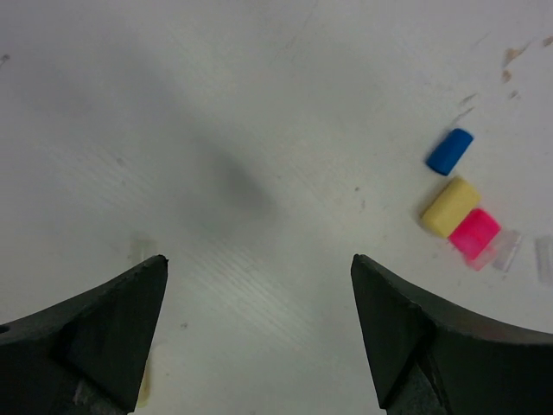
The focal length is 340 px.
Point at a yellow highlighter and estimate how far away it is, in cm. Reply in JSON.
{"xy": [458, 199], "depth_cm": 23.2}
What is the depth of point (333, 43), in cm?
21.2
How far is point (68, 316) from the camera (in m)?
0.08
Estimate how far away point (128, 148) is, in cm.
20.5
